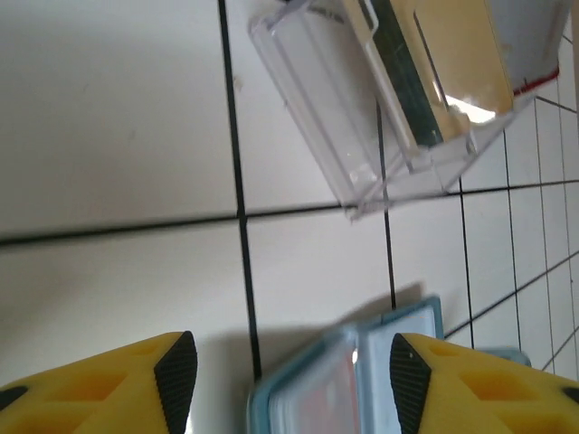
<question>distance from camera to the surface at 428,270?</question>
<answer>24 centimeters.</answer>
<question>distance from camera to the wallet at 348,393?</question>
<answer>19 centimeters.</answer>
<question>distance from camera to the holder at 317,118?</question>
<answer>18 centimeters.</answer>
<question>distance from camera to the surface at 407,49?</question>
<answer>16 centimeters.</answer>
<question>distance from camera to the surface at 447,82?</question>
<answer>17 centimeters.</answer>
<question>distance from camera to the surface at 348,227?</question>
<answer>19 centimeters.</answer>
